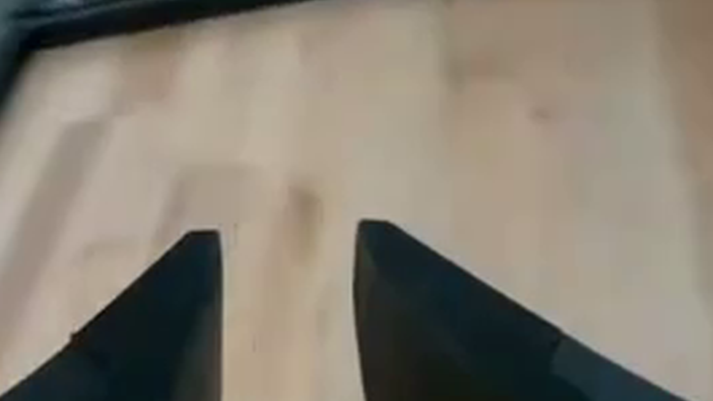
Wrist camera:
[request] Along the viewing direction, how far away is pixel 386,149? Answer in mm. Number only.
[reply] 395
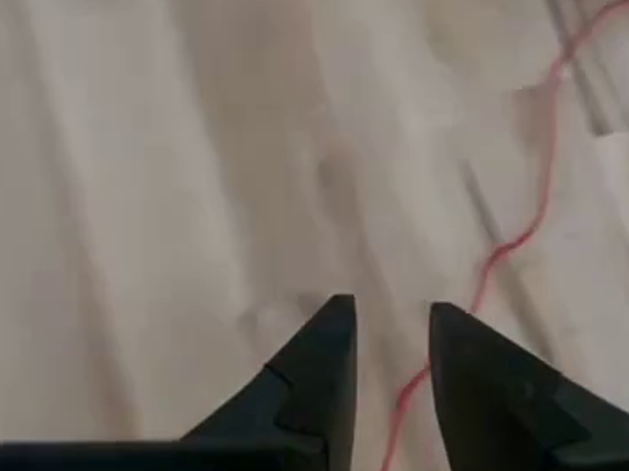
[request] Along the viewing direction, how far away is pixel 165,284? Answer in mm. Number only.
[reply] 210
